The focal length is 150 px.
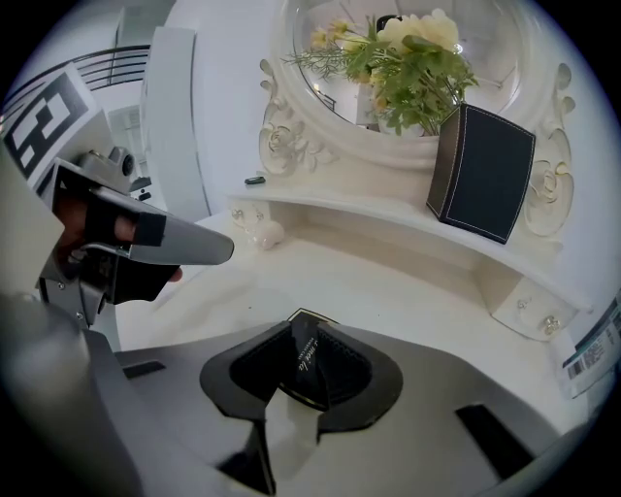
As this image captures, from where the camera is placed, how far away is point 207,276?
192 mm

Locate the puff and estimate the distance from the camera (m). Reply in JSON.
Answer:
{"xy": [266, 233], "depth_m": 0.239}

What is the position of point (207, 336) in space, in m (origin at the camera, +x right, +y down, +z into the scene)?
(-0.102, 0.086, 0.118)

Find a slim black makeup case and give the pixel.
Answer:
[305,360]

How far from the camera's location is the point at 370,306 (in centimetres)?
15.1

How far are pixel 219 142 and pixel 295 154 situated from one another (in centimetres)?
46.2

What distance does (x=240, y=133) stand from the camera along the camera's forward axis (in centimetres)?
39.8

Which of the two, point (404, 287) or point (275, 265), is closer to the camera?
point (404, 287)

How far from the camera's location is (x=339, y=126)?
8.15 inches

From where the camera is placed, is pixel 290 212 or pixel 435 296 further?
pixel 290 212

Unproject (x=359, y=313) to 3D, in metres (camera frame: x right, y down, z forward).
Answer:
(0.054, 0.066, 0.144)

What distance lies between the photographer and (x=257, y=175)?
38.4 cm

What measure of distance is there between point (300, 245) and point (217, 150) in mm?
629

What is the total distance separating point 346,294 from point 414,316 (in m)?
0.081

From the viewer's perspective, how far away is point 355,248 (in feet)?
0.816

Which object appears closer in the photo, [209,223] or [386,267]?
[386,267]

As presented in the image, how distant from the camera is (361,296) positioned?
16.2cm

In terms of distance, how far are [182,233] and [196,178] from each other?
927 mm

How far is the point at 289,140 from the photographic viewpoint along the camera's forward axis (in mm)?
277
